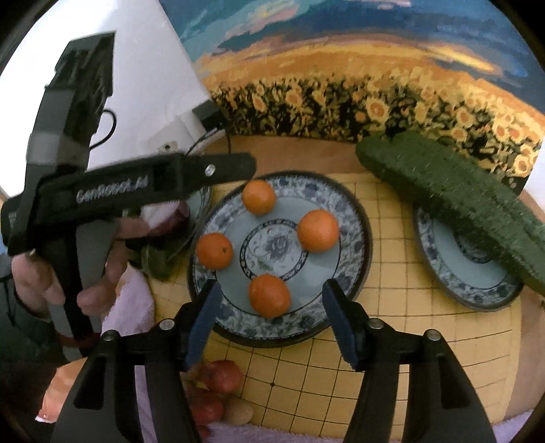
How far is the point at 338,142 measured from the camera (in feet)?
0.86

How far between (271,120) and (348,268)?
0.25 m

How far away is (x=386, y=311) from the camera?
0.14 metres

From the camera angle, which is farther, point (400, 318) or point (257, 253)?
point (257, 253)

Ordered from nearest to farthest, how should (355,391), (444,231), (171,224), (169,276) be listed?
1. (355,391)
2. (444,231)
3. (171,224)
4. (169,276)

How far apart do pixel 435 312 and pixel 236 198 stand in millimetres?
232

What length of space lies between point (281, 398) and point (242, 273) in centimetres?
12.0

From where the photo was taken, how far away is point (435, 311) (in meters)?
0.12

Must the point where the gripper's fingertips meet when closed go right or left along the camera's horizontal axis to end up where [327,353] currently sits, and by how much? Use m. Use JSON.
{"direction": "right", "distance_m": 0.040}

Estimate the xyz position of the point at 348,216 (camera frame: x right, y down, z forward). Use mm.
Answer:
(68, -11, 178)

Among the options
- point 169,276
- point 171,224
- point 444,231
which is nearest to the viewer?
point 444,231

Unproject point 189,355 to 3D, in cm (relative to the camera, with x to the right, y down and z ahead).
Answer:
(-3.1, 4.8, 6.3)

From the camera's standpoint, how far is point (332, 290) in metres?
0.10

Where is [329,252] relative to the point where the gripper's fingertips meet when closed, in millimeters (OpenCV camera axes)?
(48, -15, 45)

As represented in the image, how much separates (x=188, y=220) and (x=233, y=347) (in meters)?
0.15

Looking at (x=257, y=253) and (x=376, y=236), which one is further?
(x=257, y=253)

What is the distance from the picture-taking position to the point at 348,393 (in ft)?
0.36

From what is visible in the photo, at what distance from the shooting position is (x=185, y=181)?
0.247 feet

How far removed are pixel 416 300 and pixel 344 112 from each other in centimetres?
22.1

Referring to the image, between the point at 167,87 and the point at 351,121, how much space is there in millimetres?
311

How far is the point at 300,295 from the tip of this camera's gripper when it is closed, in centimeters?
4.3

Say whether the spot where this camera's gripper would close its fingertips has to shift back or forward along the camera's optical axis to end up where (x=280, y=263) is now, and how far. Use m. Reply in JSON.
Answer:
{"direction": "forward", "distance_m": 0.056}

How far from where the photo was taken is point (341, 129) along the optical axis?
0.800 feet

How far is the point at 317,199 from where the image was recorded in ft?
0.68

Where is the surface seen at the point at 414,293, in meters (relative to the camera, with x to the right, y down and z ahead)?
(0.113, 0.052, 0.133)

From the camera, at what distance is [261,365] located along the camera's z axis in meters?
0.14
